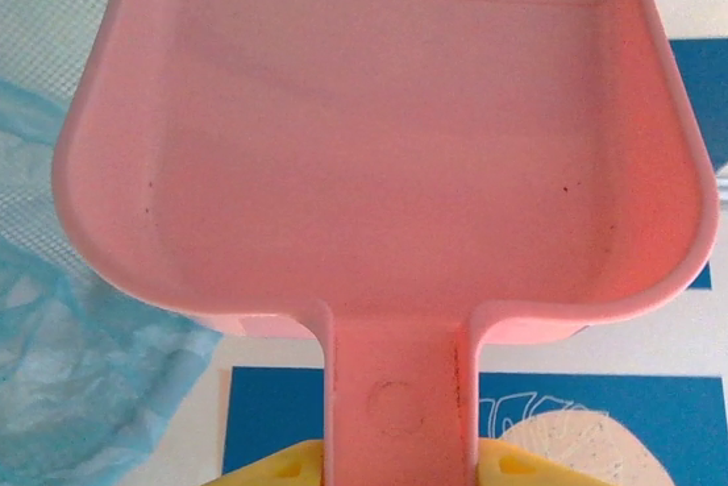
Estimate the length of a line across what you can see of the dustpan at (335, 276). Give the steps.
True size: about 11.1 cm
Endpoints: (103, 276), (694, 276)
Size in pixels = 694 - 103 = 591 px
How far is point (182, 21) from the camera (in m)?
0.15
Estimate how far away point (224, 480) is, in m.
0.08
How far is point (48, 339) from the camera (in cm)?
15.8
